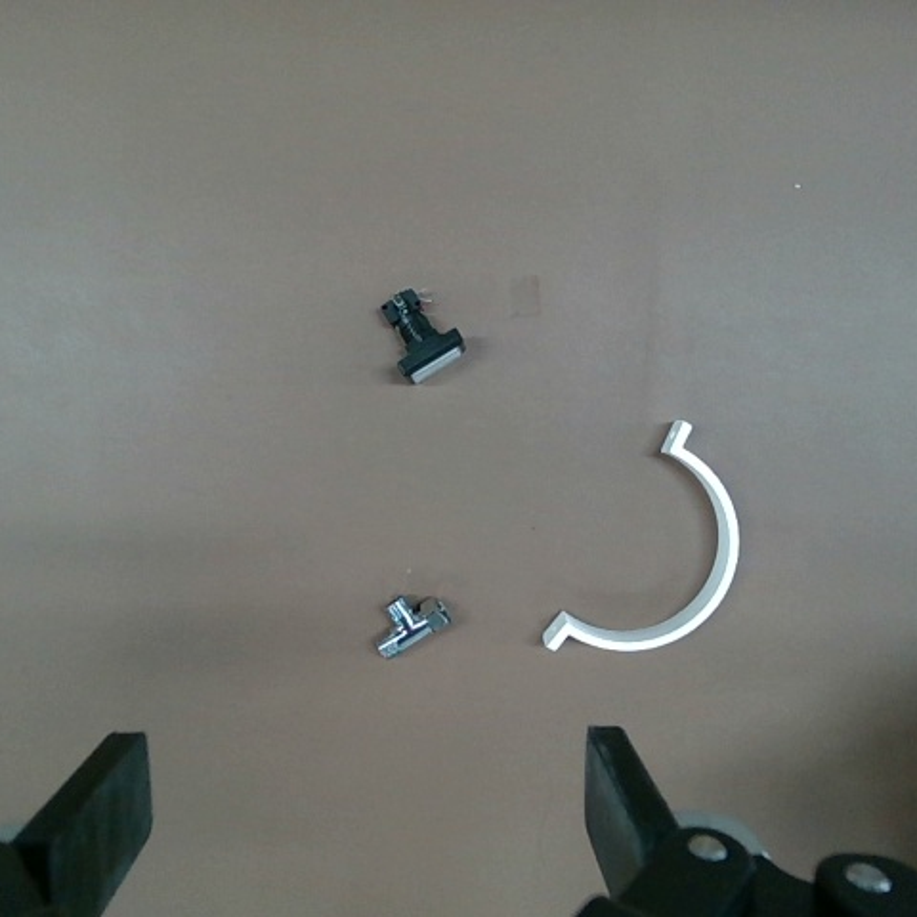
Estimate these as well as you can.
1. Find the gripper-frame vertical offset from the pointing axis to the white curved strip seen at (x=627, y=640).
You'd move 10.1 centimeters down.
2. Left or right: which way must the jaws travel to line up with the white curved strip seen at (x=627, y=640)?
Right, judging by the image.
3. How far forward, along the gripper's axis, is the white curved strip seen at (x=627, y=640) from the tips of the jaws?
Close to 37.9 centimeters.
